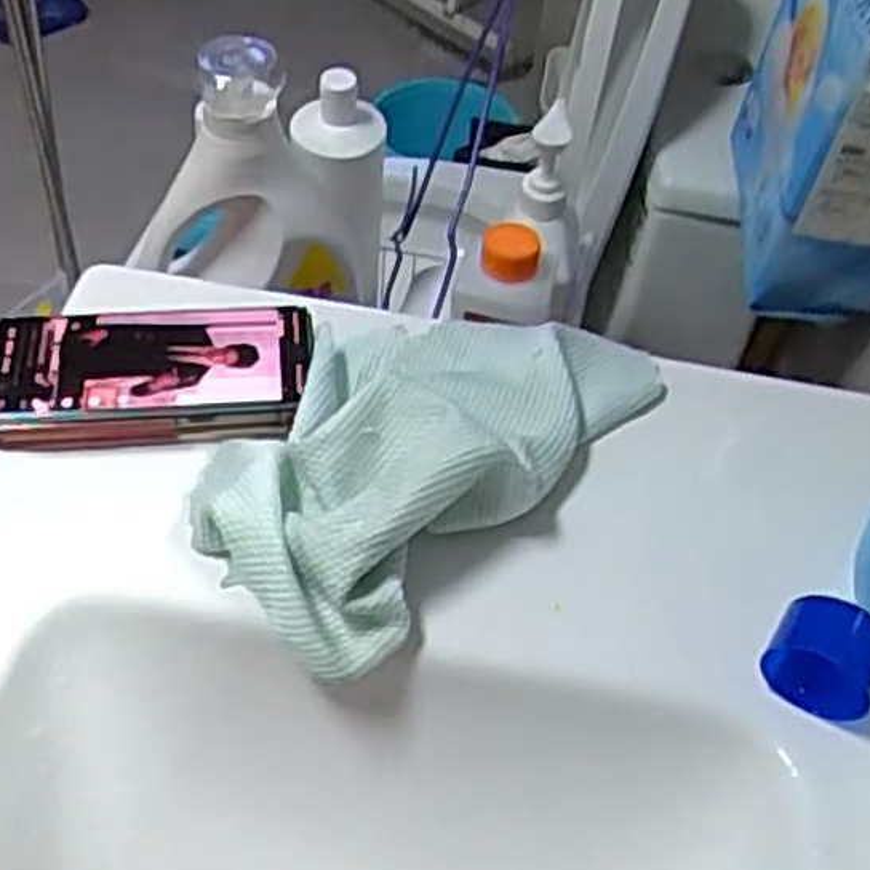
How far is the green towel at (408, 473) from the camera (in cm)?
52.9
